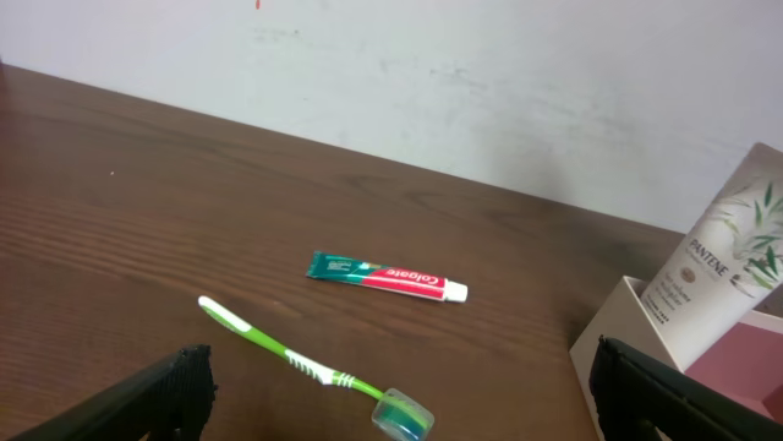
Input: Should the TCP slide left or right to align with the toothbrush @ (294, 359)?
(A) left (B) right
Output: A
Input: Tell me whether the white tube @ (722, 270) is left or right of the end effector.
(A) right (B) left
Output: A
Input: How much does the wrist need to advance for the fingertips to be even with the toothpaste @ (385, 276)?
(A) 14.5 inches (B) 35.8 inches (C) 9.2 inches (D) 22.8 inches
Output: C
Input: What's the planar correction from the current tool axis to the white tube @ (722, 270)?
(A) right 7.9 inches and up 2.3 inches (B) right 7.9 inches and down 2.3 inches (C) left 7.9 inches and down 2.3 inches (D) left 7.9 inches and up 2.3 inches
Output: B
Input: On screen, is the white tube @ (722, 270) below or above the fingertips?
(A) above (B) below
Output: A
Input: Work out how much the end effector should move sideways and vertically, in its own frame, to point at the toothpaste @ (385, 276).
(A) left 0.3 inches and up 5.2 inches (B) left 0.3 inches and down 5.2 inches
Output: B
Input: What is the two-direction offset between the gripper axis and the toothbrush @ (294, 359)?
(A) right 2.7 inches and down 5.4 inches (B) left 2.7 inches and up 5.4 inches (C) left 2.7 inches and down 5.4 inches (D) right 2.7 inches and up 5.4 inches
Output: C
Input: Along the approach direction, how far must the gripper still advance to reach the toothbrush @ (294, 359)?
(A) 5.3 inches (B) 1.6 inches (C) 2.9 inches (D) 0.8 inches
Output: A
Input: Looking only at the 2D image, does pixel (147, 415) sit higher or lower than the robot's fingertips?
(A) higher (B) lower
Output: B
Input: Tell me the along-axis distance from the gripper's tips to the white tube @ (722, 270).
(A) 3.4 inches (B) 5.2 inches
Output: B
